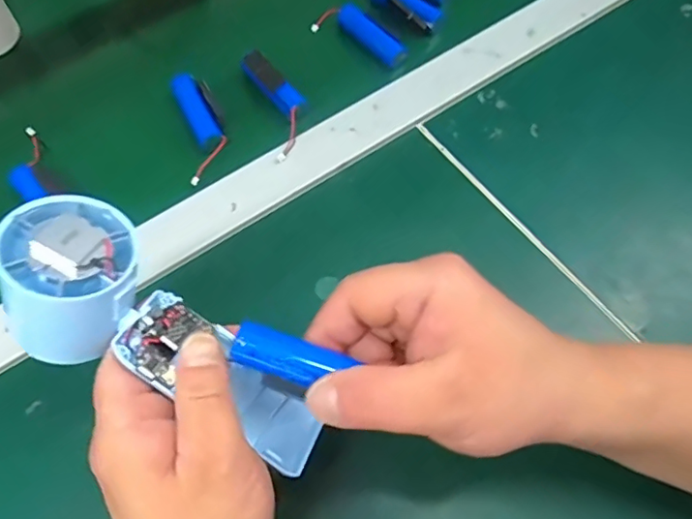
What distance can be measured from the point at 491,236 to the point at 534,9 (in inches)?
8.10

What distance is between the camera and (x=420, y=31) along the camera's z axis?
454 millimetres

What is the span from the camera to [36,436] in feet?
1.029

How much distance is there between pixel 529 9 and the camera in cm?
45.8

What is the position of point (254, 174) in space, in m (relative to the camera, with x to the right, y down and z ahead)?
(-0.063, -0.058, 0.389)

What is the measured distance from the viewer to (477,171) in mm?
397

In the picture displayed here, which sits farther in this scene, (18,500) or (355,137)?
(355,137)

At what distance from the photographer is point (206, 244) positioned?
35.4 cm

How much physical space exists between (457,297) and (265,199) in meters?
0.197

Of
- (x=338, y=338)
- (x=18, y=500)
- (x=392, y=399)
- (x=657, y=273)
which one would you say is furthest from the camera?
(x=657, y=273)

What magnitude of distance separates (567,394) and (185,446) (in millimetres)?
145

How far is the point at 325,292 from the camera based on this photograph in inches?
14.01

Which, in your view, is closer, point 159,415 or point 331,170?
point 159,415

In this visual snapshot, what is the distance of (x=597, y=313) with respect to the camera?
1.166 feet

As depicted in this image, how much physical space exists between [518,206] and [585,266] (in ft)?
0.187

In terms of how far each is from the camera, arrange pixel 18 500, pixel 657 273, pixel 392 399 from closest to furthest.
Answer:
pixel 392 399 < pixel 18 500 < pixel 657 273

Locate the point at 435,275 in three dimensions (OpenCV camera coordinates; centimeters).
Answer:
(3.5, 0.6, 22.5)

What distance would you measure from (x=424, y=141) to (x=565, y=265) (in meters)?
0.129

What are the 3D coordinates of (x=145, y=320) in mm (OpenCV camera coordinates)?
(-83, 26, 234)

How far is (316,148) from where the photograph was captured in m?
0.401

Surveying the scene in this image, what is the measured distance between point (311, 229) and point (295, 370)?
0.156m

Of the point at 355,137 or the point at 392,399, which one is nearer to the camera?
the point at 392,399

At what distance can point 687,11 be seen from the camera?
47.1 cm
